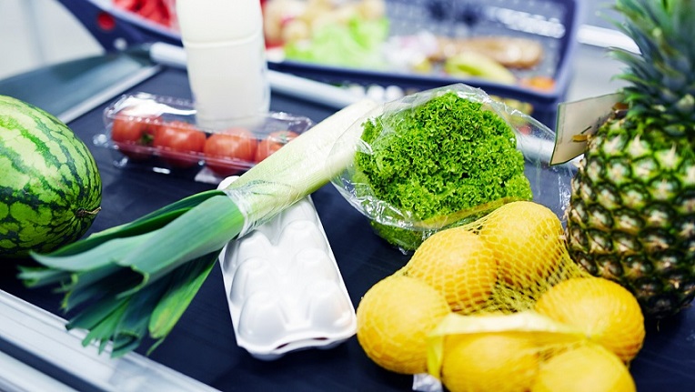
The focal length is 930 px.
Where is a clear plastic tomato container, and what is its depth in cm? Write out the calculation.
Position in the image: (189, 142)
Endpoints: (96, 135), (309, 127)
Apparent span = √((309 - 96)² + (135 - 127)²) = 213 px
Actual span ≈ 24.9 cm
Distance from the camera = focal length × actual span / apparent span = 930 × 24.9 / 213 = 108.7 cm
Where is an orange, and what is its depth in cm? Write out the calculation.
Position in the image: (598, 313)
Endpoints: (548, 289), (644, 336)
Apparent span = √((644 - 548)² + (336 - 289)²) = 107 px
Actual span ≈ 8.6 cm
Distance from the camera = focal length × actual span / apparent span = 930 × 8.6 / 107 = 74.7 cm
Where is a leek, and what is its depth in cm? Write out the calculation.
Position in the image: (183, 242)
Endpoints: (68, 321), (374, 108)
Apparent span = √((374 - 68)² + (321 - 108)²) = 373 px
Actual span ≈ 31.6 cm
Distance from the camera = focal length × actual span / apparent span = 930 × 31.6 / 373 = 78.8 cm
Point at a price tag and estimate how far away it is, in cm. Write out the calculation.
Position in the image: (579, 125)
Endpoints: (550, 164), (615, 93)
Apparent span = √((615 - 550)² + (164 - 93)²) = 96 px
Actual span ≈ 8.5 cm
Distance from the camera = focal length × actual span / apparent span = 930 × 8.5 / 96 = 82.3 cm
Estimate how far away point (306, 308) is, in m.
0.800
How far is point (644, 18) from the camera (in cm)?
73.6
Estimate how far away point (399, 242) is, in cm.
92.1
